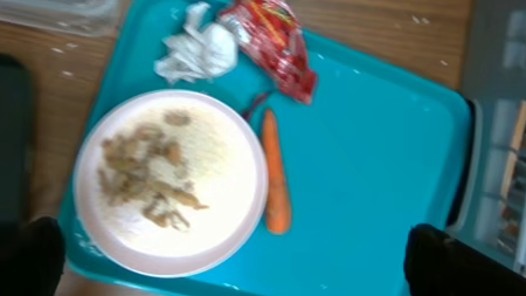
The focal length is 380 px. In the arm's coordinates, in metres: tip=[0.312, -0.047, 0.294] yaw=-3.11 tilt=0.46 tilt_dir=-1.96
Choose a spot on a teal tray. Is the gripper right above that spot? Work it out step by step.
Teal tray: pixel (373, 143)
Going straight down, the gripper lands at: (176, 126)
Offset right in the image ≈ 0.224 m
Offset up in the image ≈ -0.022 m
Image right, in the arm's axes = (cos(yaw), sin(yaw)) = (cos(-3.11), sin(-3.11)) = (-1.000, -0.032)
Image up, in the arm's axes = (-sin(yaw), cos(yaw)) = (0.032, -1.000)
Move = offset right × image right + offset up × image up = 0.224 × (-1.000, -0.032) + (-0.022) × (0.032, -1.000) = (-0.225, 0.015) m
New position = tip + move = (0.312, -0.047) + (-0.225, 0.015) = (0.087, -0.032) m
Length of the move = √((-0.225)² + 0.015²) = 0.225 m
Lined up (within 0.02 m)? 0.225 ≥ 0.02, so no
